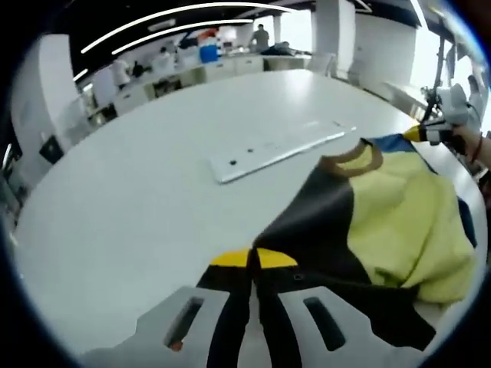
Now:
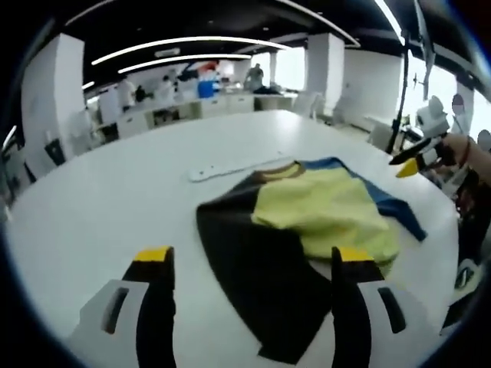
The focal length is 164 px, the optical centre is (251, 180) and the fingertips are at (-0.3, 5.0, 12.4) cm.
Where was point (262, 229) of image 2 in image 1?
[385, 290]
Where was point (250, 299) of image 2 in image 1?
out of view
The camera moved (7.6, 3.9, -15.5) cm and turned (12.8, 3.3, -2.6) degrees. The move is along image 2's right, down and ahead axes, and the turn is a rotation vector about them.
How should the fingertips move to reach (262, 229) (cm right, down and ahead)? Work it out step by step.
Same point in image 1: (385, 290)
Lens distortion: too large to triangulate
Depth by eye ≈ 20.2 cm
Right of the camera ≈ 1.5 cm
Down from the camera ≈ 6.2 cm
Offset = (right, down, depth) − fingertips = (1.5, 6.2, 20.2) − (-0.3, 5.0, 12.4) = (1.8, 1.2, 7.8) cm
Would closing now pinch that exact spot? no
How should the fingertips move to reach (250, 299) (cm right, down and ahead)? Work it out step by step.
Same point in image 1: out of view, so can't triangulate
Depth by eye ≈ 14.5 cm
Right of the camera ≈ -0.1 cm
Down from the camera ≈ 13.1 cm
Offset = (right, down, depth) − fingertips = (-0.1, 13.1, 14.5) − (-0.3, 5.0, 12.4) = (0.2, 8.1, 2.1) cm
Would closing now pinch that exact spot? no
